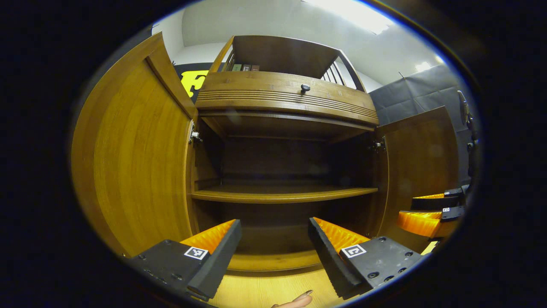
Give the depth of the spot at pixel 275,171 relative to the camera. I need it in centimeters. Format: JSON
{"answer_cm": 65.2}

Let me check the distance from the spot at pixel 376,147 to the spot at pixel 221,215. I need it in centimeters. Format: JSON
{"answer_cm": 70.7}

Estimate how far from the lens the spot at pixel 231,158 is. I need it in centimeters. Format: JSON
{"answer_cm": 63.2}

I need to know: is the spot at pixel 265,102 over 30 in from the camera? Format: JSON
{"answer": false}

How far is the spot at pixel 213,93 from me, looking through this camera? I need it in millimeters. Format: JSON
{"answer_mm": 303}

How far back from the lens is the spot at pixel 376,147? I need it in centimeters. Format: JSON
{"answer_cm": 35.9}

